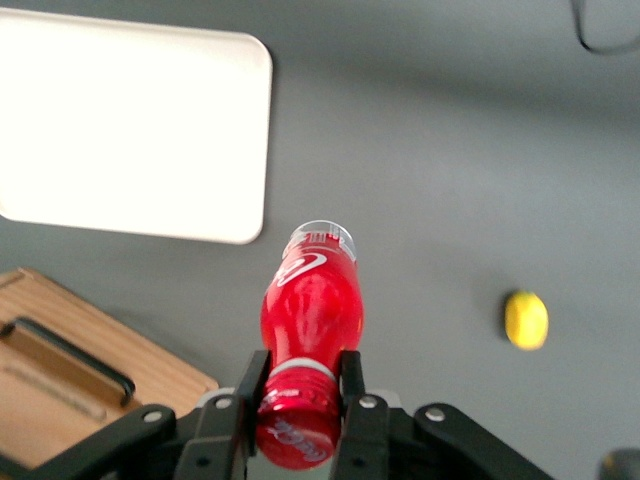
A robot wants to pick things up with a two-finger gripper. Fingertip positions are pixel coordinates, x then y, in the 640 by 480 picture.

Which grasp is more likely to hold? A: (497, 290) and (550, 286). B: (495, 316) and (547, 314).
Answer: B

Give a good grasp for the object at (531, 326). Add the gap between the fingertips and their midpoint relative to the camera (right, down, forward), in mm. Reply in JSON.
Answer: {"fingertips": [[495, 306], [550, 303]], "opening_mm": 81, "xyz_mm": [289, 95, 561]}

